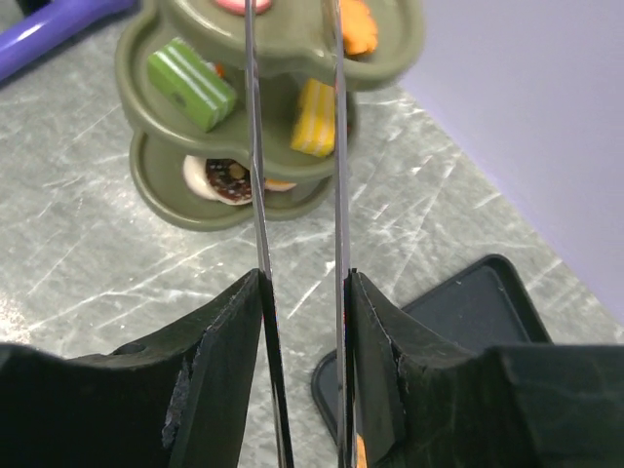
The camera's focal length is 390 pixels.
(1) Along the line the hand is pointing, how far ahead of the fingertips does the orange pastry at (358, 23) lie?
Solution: around 175 mm
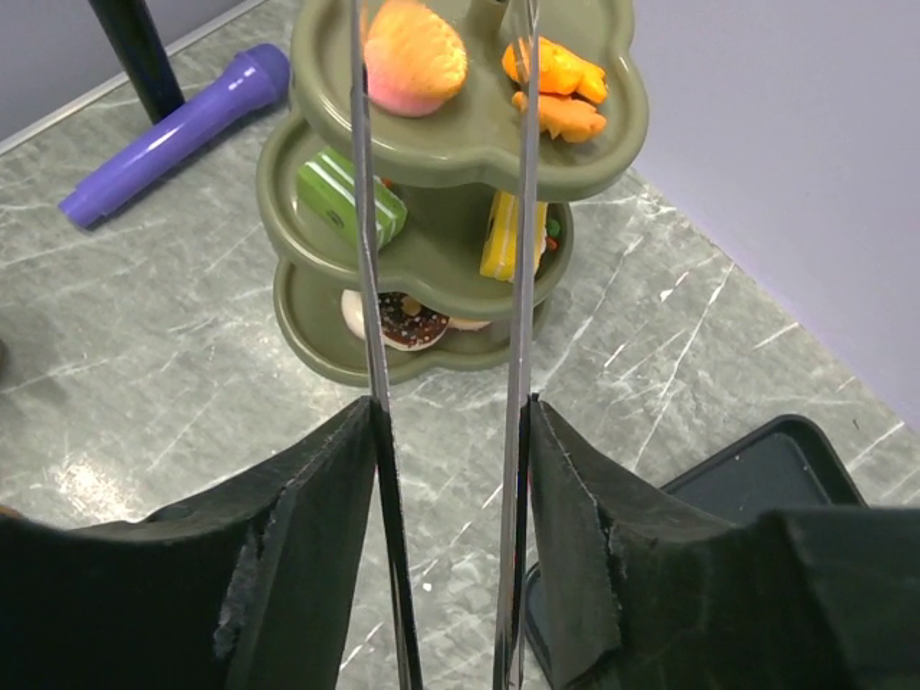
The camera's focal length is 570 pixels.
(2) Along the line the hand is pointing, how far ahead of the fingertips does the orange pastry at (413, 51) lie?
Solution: around 184 mm
